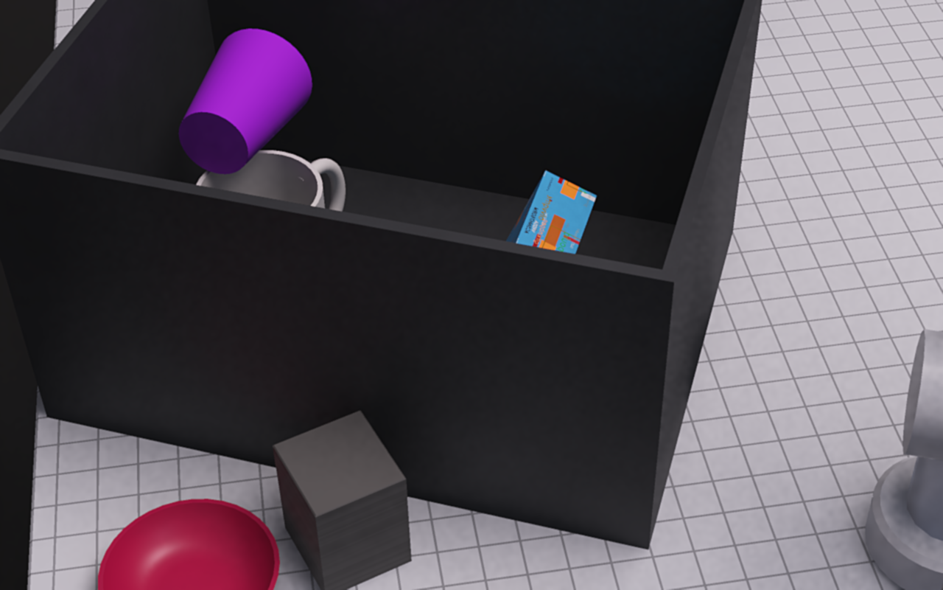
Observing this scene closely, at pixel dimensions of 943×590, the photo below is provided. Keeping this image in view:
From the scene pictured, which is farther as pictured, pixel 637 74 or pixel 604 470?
pixel 637 74

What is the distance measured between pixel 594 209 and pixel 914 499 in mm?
357

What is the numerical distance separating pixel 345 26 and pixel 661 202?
258 mm

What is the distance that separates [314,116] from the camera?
1.208m

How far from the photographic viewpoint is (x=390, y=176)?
1.225m

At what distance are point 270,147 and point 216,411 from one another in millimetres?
306

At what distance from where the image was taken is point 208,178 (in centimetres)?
107.6

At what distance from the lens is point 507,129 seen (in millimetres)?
1164

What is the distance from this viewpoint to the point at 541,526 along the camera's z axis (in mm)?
984

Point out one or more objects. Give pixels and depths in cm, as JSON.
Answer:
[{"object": "cup", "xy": [244, 100], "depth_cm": 104.9}]

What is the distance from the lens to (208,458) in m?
1.028

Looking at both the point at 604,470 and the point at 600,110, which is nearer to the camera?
the point at 604,470

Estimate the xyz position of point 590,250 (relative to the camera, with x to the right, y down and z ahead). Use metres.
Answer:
(0.085, -0.032, 1.161)

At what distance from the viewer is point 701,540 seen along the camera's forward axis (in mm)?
974

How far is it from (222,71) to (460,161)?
0.211 m

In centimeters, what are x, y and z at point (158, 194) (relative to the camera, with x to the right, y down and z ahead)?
(-17.1, -5.5, 88.3)

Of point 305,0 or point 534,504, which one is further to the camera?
point 305,0

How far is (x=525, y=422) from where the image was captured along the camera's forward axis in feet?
3.031
